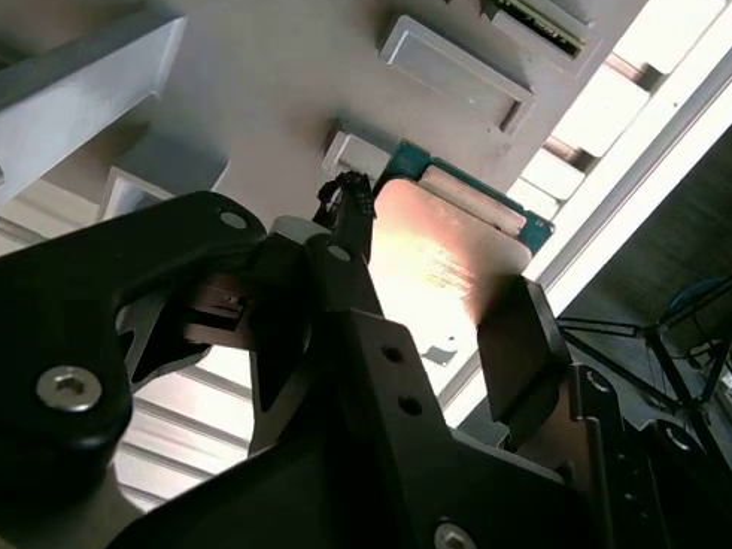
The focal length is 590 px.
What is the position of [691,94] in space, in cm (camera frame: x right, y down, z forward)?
(12.9, -7.2, 22.9)

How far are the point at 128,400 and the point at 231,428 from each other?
292mm

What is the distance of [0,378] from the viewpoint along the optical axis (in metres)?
0.065

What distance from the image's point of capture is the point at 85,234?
91 millimetres

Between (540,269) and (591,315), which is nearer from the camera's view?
(540,269)

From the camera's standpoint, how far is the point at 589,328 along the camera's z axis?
118.7 cm

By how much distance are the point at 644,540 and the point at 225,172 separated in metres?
0.214

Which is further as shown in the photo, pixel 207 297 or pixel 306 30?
pixel 306 30

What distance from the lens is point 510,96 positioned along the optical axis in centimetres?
21.7

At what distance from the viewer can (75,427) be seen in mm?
64

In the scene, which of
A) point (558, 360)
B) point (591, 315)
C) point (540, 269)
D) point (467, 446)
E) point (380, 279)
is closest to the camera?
point (467, 446)

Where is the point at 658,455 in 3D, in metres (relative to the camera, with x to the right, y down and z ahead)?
(0.053, 0.033, 0.103)

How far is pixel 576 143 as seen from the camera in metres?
0.243

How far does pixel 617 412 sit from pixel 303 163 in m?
0.175

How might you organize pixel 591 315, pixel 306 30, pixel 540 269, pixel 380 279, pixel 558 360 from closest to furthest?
pixel 558 360 < pixel 380 279 < pixel 306 30 < pixel 540 269 < pixel 591 315

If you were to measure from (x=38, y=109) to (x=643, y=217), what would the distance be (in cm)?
23.2

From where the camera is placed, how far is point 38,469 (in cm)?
6.2

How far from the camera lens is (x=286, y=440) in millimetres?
79

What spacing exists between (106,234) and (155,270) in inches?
0.40

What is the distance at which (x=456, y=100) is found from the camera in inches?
8.73

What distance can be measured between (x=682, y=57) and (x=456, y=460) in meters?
0.212

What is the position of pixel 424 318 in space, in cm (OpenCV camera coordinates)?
(1.6, 1.2, 16.1)
